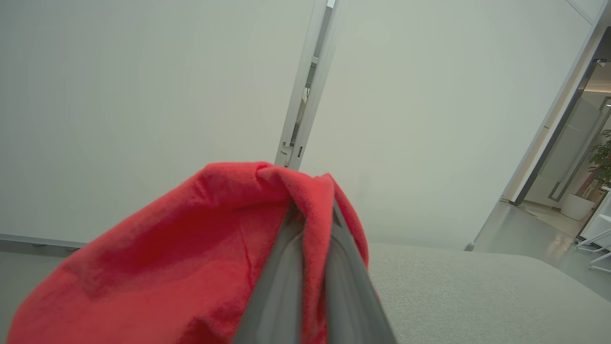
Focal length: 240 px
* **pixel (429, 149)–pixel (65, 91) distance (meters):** 1.09
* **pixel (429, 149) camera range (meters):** 0.86
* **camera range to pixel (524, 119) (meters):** 0.92
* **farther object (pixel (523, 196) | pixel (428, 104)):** pixel (523, 196)
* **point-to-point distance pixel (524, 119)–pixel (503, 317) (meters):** 0.86
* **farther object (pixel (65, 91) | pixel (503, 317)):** pixel (65, 91)
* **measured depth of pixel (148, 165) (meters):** 0.65
